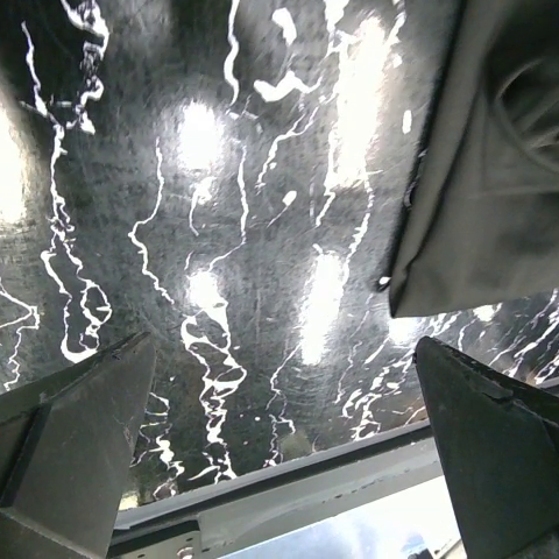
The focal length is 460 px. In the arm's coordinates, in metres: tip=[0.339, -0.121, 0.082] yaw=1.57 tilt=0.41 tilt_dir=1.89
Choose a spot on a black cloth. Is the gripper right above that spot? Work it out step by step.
Black cloth: pixel (540, 185)
Going straight down, the gripper lands at: (227, 226)
Error right in the image ≈ 0.165 m
Error up in the image ≈ -0.005 m (measured in the arm's xy plane; from this camera angle, the point appears above the landing spot)
Image right, in the arm's axes = (cos(yaw), sin(yaw)) = (cos(1.57), sin(1.57)) = (0.001, 1.000)
Image up, in the arm's axes = (-sin(yaw), cos(yaw)) = (-1.000, 0.001)
Move = error right * image right + error up * image up = 0.165 * (0.001, 1.000) + (-0.005) * (-1.000, 0.001) = (0.005, 0.165) m
New position = tip + move = (0.339, -0.121) + (0.005, 0.165) = (0.344, 0.044) m
Length of the move = sqrt(0.005^2 + 0.165^2) = 0.165 m
Lined up (within 0.02 m)? 0.165 >= 0.02, so no
